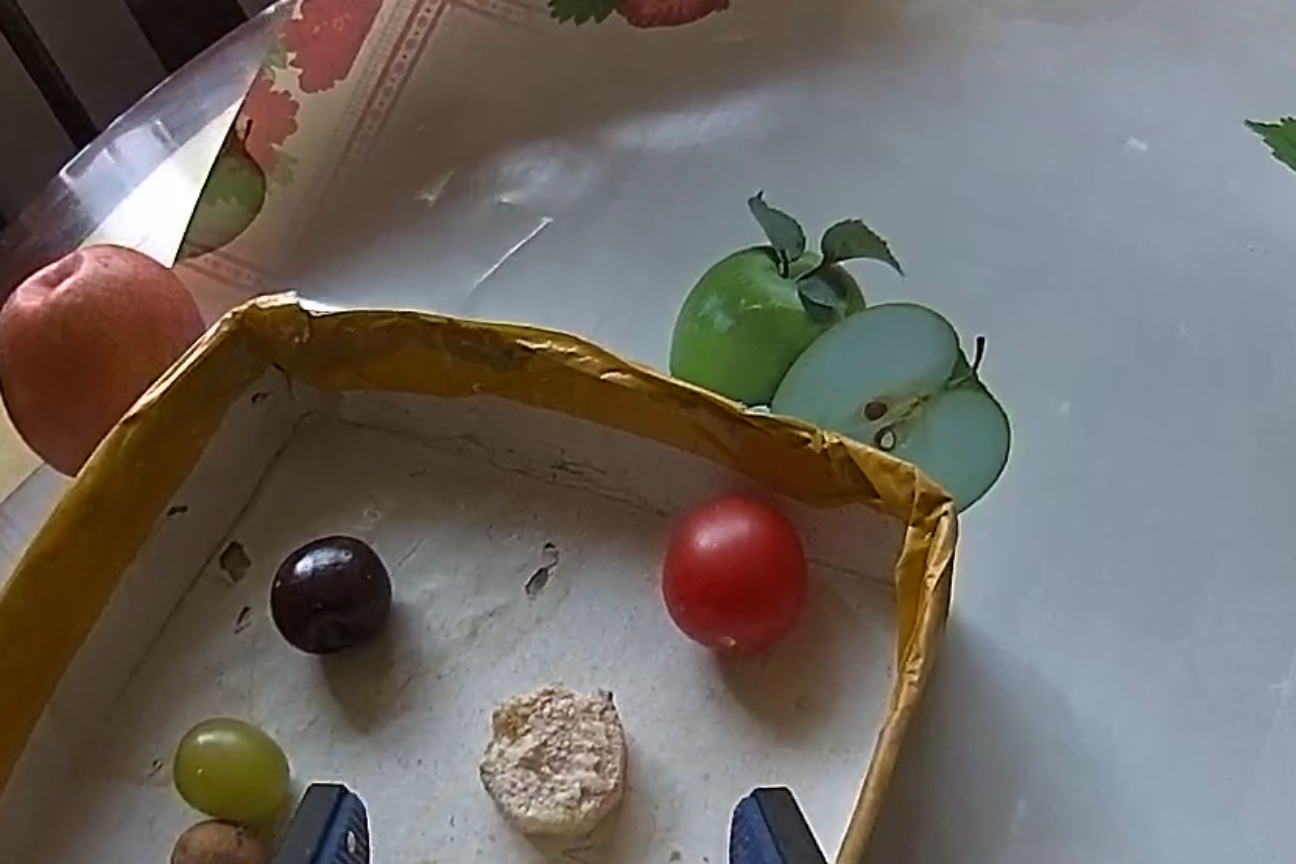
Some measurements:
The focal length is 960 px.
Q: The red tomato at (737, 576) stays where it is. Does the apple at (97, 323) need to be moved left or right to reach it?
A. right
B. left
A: A. right
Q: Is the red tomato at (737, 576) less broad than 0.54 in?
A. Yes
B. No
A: B. No
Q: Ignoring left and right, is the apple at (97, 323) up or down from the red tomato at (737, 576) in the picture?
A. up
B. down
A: A. up
